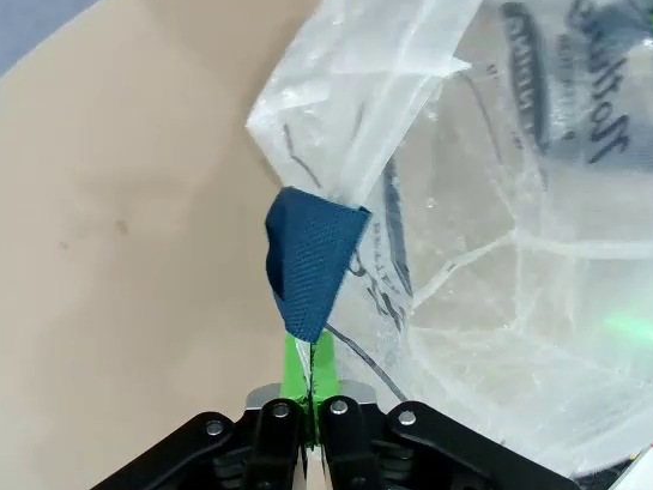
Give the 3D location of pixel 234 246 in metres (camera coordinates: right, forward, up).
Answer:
(-0.082, 0.377, -0.001)

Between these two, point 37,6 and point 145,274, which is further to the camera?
point 37,6

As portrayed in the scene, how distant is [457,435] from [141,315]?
336 mm

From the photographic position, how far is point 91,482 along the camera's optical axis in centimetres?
36.5

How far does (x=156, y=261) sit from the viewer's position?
363mm

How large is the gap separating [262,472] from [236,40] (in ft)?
1.20

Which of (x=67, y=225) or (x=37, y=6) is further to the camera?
(x=37, y=6)

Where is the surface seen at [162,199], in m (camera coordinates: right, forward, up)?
(-0.144, 0.359, 0.041)

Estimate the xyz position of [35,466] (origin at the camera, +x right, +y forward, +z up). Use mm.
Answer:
(-318, 348, -236)

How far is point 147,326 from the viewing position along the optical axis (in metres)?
0.37

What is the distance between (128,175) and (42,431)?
28.0 cm

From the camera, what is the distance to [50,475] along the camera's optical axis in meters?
0.35

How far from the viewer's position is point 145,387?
371 millimetres

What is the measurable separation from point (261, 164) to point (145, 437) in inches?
11.40

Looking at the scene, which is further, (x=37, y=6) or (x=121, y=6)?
(x=37, y=6)

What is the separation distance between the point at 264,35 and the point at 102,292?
0.28m

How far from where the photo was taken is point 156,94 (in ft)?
1.14

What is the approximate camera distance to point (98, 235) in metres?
0.35

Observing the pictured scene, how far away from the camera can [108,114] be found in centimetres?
33.9

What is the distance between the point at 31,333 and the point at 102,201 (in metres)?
0.15

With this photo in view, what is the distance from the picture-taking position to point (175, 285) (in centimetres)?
36.9
